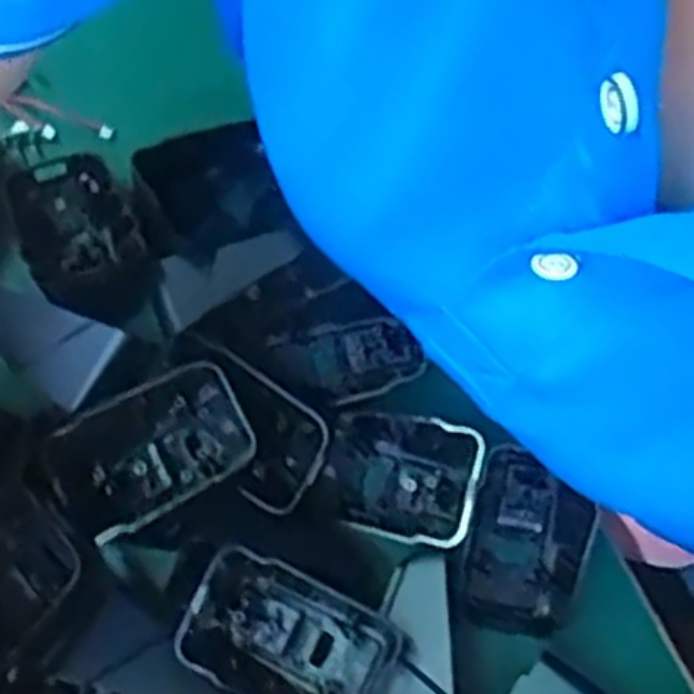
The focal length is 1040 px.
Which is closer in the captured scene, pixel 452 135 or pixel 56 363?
pixel 452 135

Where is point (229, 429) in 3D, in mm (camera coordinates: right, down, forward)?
(-42, 29, 372)

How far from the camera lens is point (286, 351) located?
1.382 feet

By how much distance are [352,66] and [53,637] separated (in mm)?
222

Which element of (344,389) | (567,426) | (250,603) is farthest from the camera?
(344,389)

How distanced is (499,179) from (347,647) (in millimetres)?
190

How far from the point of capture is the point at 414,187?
0.26 meters

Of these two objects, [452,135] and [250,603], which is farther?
[250,603]

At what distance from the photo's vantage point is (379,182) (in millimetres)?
270

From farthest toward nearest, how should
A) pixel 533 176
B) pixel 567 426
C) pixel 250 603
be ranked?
pixel 250 603, pixel 567 426, pixel 533 176

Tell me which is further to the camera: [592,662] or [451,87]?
[592,662]

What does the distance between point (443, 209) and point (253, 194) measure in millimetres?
181

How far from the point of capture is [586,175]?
0.755 feet

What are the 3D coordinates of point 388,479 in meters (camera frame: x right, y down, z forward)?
(0.016, 0.051, 0.401)

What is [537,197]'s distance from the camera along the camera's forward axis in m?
0.24

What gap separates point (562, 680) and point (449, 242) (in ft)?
0.58

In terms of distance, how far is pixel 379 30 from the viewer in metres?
0.24

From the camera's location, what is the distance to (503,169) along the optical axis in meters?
0.24

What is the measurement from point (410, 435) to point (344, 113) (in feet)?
0.54

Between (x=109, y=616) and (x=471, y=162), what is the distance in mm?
209

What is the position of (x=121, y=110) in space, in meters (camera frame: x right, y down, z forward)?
(-0.095, -0.099, 0.442)

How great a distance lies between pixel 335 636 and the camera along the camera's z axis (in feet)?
1.20

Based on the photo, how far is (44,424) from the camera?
0.37m
